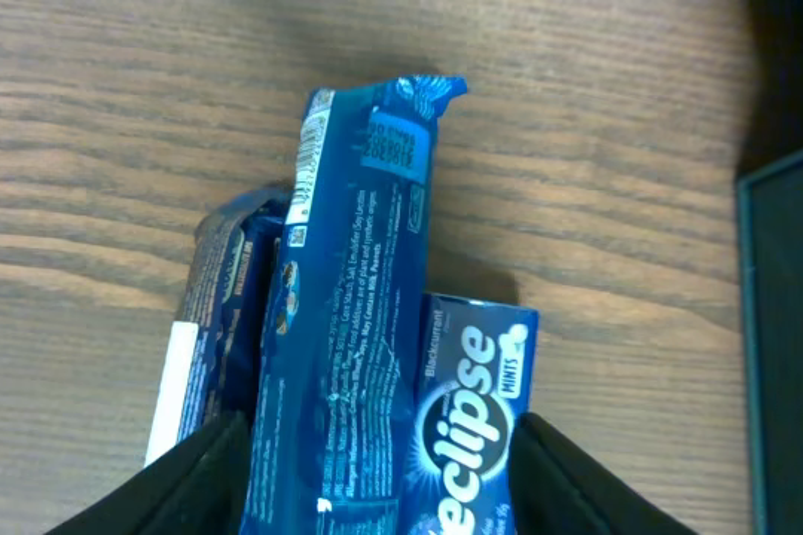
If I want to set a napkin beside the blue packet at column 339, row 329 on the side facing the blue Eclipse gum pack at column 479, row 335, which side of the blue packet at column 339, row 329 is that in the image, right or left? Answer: right
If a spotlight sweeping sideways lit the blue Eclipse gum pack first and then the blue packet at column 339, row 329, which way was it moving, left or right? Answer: left
